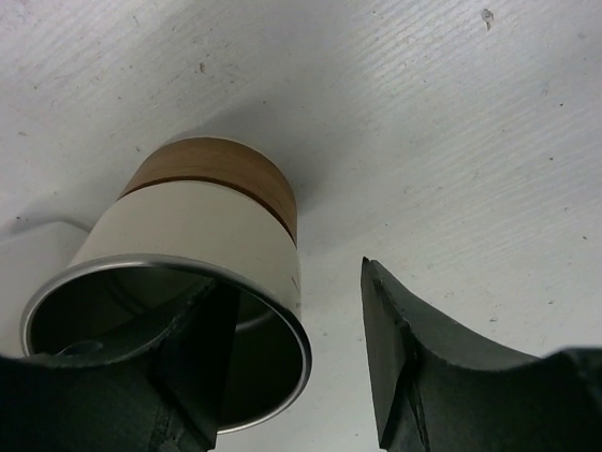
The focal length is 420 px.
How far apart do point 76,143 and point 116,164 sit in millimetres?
16

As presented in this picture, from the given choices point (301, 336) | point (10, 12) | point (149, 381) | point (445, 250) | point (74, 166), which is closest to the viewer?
point (149, 381)

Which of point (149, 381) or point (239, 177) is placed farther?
point (239, 177)

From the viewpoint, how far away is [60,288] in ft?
0.374

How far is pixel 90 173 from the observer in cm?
17.6

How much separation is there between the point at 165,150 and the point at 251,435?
22.7 centimetres

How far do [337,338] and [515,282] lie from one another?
0.101 m

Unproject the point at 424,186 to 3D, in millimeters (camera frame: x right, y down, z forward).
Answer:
(54, -17, 180)

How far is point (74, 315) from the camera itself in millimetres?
130

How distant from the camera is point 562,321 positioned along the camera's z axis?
0.233 m

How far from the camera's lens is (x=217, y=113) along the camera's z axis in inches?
6.32

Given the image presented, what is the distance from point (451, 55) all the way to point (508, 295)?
5.35 inches

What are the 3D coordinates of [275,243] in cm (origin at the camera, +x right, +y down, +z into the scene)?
(-0.8, 0.5, 12.7)

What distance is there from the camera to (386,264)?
0.677ft

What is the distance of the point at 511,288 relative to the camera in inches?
8.52

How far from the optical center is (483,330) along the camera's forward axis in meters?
0.237

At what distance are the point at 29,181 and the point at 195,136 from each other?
2.95 inches

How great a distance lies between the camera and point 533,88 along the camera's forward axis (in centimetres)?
15.3

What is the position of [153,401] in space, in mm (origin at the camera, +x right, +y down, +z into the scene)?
(-25, 30, 72)

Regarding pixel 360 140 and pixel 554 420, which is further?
pixel 360 140

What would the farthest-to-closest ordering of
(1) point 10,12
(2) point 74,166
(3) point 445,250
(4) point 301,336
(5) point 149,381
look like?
(3) point 445,250 → (2) point 74,166 → (1) point 10,12 → (4) point 301,336 → (5) point 149,381

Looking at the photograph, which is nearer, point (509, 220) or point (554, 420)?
point (554, 420)

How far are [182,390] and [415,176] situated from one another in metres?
0.129
